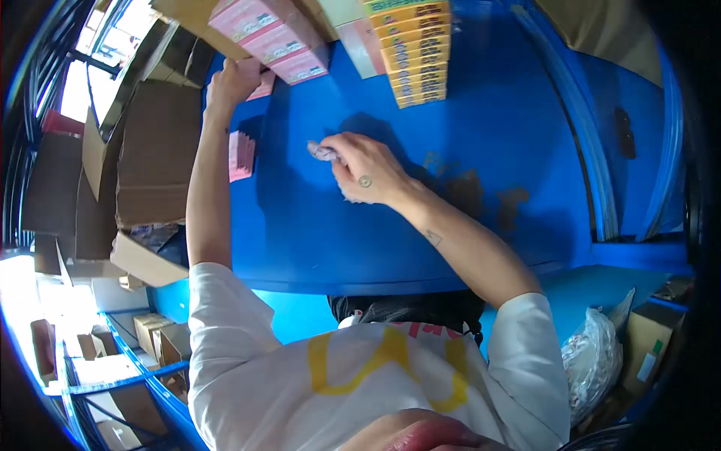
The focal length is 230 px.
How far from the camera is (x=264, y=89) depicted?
1.437ft

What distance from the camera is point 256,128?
0.442 metres

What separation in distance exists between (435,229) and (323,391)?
22.8 cm

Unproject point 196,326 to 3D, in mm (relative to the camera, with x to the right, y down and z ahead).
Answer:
(-172, 129, 196)

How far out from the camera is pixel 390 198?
29.5cm

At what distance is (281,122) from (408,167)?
10.35 inches

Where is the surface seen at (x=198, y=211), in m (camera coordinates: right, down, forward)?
(-0.201, -0.001, 0.261)

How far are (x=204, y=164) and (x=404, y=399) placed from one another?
0.364 metres

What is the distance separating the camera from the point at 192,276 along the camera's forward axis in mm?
236

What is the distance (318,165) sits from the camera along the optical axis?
369mm

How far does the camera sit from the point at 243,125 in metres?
0.458

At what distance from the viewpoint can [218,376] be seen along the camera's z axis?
0.158m

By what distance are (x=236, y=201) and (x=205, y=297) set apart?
26.2 cm

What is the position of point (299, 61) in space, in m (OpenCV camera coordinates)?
(-0.090, -0.273, 0.347)

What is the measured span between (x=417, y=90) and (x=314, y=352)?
1.283 ft

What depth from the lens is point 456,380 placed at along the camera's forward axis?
0.186 m

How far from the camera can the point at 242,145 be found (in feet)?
1.312
